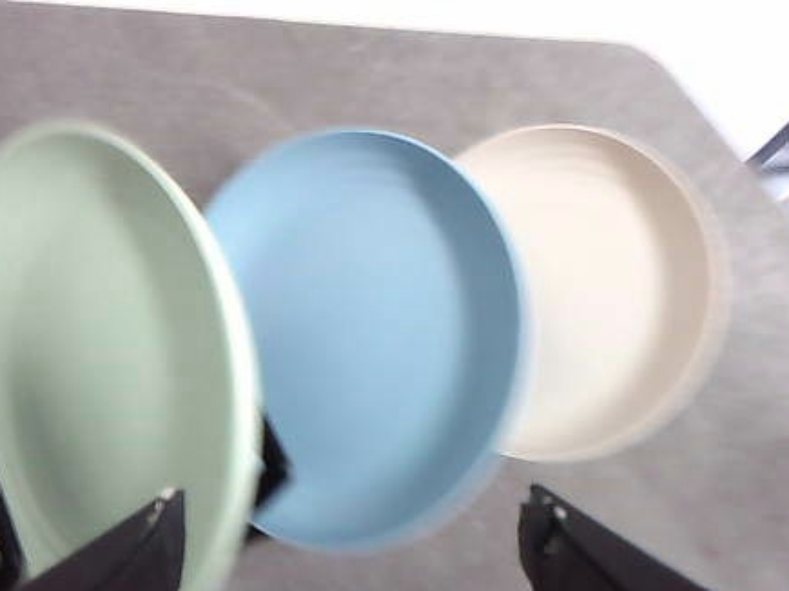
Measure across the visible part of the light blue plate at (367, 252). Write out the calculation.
Real span: about 19.5 cm
Edge pixels: (346, 131), (407, 540)
Span in pixels = sqrt((407 - 346)^2 + (540 - 131)^2) = 414 px
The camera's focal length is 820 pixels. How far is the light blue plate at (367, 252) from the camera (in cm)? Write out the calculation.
Distance from the camera = focal length * real span / span in pixels = 820 * 19.5 / 414 = 38.6 cm
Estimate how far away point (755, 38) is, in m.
1.09
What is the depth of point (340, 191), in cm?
41.5
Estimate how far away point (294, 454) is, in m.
0.42
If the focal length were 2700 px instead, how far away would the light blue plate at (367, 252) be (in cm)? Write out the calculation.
Distance from the camera = focal length * real span / span in pixels = 2700 * 19.5 / 414 = 127.2 cm
